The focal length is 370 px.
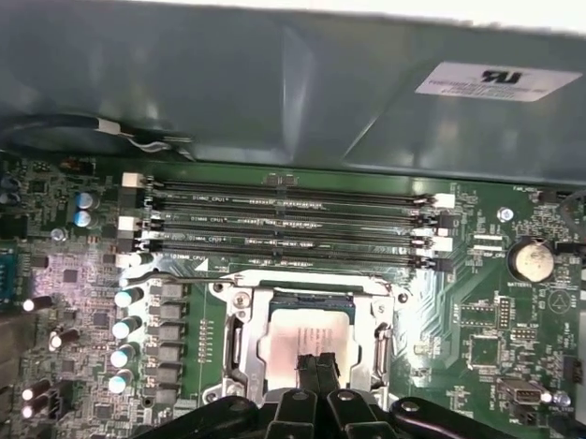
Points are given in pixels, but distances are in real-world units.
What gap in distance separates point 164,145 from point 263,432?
0.126 metres

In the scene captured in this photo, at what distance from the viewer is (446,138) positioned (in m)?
0.129

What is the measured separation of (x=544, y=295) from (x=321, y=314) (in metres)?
0.120

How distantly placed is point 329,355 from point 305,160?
8.8 centimetres

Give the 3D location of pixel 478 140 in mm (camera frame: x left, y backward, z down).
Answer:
(-65, -130, -28)

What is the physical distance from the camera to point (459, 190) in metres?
0.194

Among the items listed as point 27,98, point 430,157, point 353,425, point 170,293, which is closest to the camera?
point 353,425

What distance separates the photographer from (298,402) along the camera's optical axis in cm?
10.5

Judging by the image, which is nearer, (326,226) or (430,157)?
(430,157)

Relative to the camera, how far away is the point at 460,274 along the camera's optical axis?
7.58 inches

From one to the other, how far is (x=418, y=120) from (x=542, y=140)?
0.048 metres

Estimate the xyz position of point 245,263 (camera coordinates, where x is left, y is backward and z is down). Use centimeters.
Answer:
(2.4, -18.8, 2.2)

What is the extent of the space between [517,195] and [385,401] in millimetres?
127

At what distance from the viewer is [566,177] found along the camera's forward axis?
17.9 cm

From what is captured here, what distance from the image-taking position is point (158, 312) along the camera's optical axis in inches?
7.27

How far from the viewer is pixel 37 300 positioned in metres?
0.176

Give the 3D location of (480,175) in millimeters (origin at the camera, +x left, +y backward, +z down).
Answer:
(-95, -187, -22)

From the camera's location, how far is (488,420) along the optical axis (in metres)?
0.190

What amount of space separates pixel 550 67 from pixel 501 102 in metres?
0.021

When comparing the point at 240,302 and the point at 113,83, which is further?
the point at 240,302

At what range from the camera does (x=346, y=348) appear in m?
0.181

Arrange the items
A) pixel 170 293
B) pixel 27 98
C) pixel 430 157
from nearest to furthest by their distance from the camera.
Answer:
pixel 27 98, pixel 430 157, pixel 170 293
